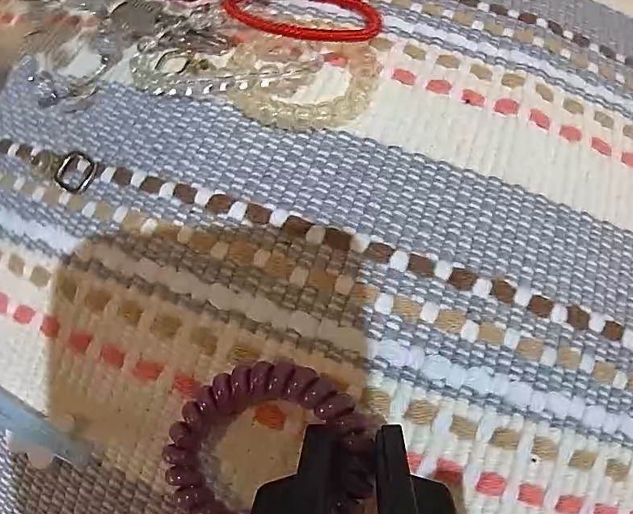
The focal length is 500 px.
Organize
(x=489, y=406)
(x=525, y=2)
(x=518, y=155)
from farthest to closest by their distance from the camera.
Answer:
(x=525, y=2) → (x=518, y=155) → (x=489, y=406)

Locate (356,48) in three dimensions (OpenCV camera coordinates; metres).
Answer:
(0.013, -0.078, 0.174)

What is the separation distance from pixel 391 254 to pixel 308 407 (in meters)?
0.050

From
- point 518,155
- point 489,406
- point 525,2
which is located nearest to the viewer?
point 489,406

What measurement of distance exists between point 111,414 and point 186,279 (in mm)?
46

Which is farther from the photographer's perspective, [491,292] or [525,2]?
[525,2]

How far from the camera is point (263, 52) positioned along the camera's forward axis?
0.574ft

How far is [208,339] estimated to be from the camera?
0.137 meters

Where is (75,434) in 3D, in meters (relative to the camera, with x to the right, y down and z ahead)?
(-0.073, 0.050, 0.129)

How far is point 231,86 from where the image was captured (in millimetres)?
170

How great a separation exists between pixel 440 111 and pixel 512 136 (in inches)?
1.01

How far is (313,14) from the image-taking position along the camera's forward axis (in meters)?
0.183

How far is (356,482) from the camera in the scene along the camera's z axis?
11.6 centimetres

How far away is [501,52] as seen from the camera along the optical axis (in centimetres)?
17.2

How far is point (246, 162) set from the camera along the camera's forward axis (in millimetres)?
158

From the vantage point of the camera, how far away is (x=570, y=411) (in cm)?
12.4

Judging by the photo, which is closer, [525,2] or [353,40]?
[353,40]

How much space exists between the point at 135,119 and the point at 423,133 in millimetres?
101

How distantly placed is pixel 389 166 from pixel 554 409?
8.9 cm

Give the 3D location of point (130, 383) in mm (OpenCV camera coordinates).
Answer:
(-54, 35, 134)

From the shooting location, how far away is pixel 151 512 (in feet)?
0.394
